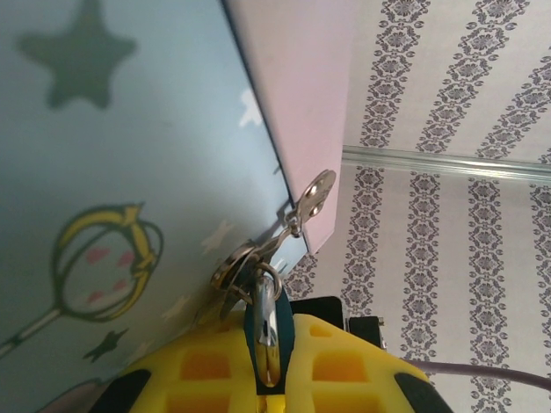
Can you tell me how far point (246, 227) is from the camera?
0.09 m

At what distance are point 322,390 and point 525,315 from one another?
846 millimetres

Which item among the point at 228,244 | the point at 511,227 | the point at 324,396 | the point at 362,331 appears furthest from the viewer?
the point at 511,227

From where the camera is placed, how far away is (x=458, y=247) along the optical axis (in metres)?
0.79

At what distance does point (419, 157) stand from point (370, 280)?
33.4cm

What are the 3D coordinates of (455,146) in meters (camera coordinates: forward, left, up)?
(0.818, -0.425, 0.142)

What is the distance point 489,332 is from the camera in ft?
2.33

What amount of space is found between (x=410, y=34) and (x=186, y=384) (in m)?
0.66

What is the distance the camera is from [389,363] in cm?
6.8

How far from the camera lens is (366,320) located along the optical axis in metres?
0.20

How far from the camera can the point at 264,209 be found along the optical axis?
91mm

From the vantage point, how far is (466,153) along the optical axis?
2.734 feet

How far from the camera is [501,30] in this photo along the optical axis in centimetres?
54.6

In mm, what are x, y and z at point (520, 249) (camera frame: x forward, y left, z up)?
(767, -543, -96)

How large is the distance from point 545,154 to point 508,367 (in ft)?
1.54

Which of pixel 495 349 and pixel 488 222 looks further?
pixel 488 222

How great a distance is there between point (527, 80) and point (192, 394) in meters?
0.77

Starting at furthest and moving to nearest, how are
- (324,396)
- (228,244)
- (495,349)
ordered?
(495,349) > (228,244) > (324,396)

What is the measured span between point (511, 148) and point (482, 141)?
0.07 meters

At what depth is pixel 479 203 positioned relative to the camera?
0.82 m

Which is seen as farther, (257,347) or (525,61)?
(525,61)

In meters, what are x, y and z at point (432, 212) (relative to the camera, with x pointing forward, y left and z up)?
(0.831, -0.376, -0.014)

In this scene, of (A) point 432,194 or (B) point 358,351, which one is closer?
(B) point 358,351
